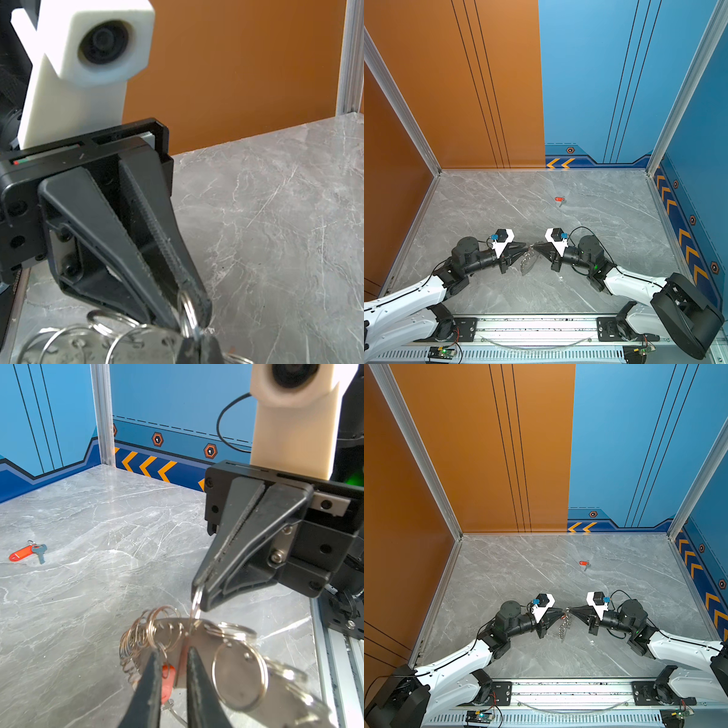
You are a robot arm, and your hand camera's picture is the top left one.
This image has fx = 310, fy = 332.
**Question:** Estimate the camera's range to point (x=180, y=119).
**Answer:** about 69.8 centimeters

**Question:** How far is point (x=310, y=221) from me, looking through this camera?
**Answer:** about 43.2 centimeters

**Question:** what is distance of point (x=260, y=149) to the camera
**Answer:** about 63.8 centimeters

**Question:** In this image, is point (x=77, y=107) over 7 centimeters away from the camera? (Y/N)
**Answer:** Y

